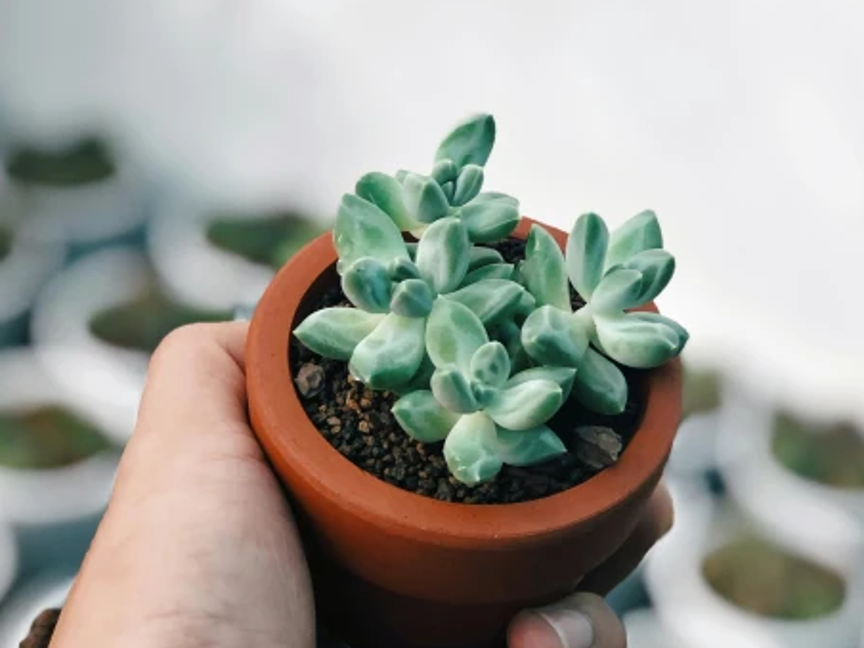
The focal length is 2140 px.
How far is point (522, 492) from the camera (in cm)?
34.2
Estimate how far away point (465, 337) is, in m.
0.332
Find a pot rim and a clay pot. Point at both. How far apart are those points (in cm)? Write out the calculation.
Pot rim: at (419, 509), depth ≈ 33.3 cm
Clay pot: at (438, 541), depth ≈ 33.1 cm
Gap in the image plane ≈ 0.6 cm
Depth gap = 33.3 - 33.1 = 0.2 cm
Total distance = √(gap in the image plane² + depth gap²) = √(0.6² + 0.2²) = 0.6 cm
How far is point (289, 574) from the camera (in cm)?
35.2
